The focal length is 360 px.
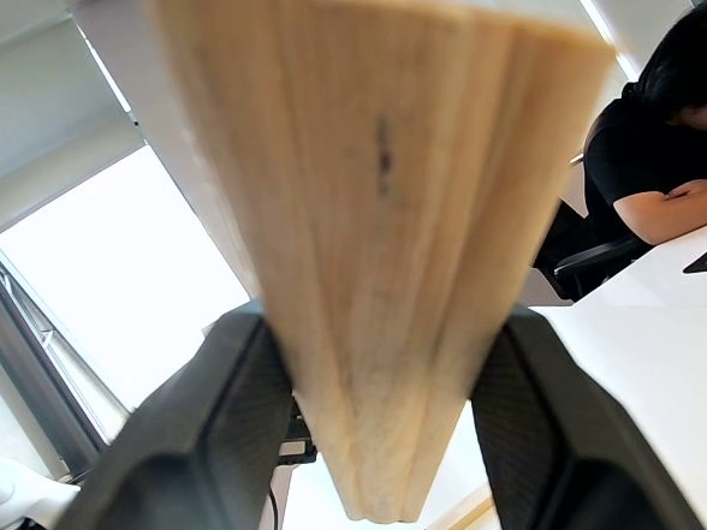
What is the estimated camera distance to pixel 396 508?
0.127 meters

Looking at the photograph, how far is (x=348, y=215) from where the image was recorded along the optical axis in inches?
2.25

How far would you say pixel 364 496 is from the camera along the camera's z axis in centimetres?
12.2

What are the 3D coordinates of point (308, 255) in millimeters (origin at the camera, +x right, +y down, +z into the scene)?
(-7, -2, 61)

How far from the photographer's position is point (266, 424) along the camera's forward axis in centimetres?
7.1

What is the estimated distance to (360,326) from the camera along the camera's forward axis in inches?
2.66

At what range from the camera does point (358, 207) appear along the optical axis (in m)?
0.056

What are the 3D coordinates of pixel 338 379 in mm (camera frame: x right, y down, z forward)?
(-3, 25, 78)

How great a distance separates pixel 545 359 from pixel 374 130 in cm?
4.7

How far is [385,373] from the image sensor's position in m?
0.075

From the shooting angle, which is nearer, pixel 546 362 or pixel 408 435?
pixel 546 362

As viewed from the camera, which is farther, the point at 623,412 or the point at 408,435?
the point at 408,435

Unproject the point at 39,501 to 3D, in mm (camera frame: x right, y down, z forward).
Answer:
(-224, 169, 256)

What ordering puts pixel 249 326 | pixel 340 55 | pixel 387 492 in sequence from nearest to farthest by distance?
pixel 340 55, pixel 249 326, pixel 387 492

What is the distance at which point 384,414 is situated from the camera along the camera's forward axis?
0.086m

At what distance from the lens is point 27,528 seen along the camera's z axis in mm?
246

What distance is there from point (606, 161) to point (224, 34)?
1119mm

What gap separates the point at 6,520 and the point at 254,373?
0.318m

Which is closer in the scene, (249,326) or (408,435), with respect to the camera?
(249,326)

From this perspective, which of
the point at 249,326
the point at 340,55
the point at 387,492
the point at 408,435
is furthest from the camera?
the point at 387,492

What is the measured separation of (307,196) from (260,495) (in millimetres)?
59
